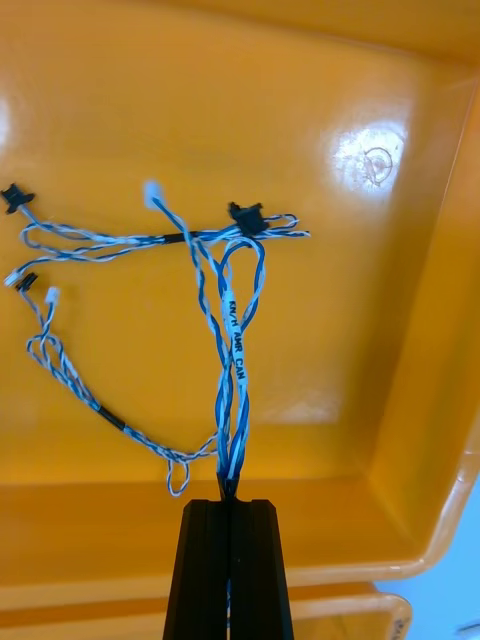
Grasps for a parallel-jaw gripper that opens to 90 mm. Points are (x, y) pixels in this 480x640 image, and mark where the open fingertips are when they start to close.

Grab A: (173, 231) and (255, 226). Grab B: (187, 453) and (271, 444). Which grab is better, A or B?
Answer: B

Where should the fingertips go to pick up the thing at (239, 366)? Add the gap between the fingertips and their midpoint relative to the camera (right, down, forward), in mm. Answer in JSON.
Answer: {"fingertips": [[198, 351], [266, 338]], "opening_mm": 41, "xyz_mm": [1, 15, 232]}

